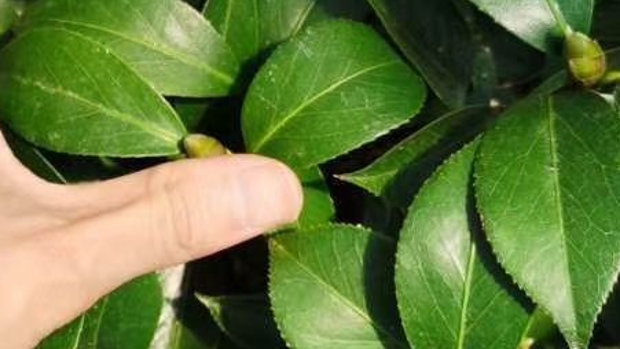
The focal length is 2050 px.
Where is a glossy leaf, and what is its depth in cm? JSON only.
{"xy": [560, 204], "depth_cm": 58.9}
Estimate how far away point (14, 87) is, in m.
0.675
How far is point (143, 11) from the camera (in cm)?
66.7
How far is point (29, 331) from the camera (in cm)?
66.5
